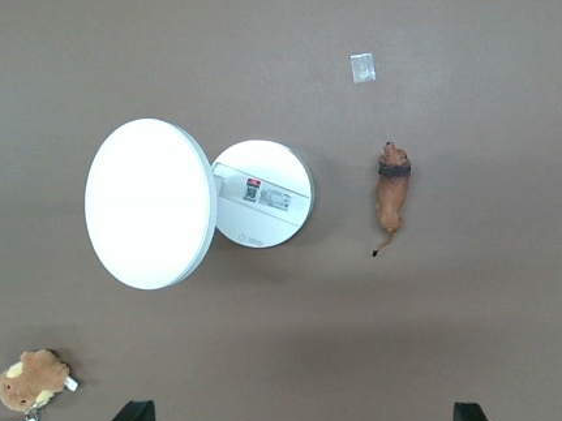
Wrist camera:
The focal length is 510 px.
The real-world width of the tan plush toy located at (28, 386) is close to 8.0 cm.
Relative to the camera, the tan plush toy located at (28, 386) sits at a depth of 58.9 cm.
